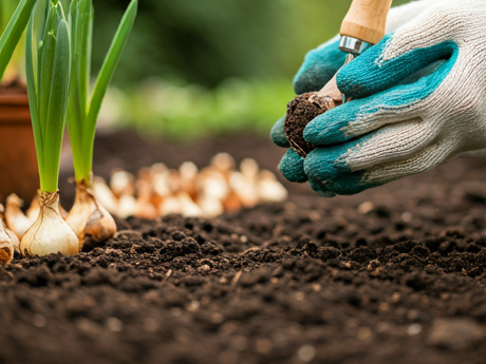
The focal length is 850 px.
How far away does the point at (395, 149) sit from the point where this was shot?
57.7 cm

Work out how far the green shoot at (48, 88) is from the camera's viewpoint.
57.4 cm

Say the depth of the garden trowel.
56.7 cm

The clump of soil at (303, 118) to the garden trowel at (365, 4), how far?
8.7 cm

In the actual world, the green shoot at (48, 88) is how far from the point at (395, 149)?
23.9 cm

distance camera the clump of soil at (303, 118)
58.0 cm

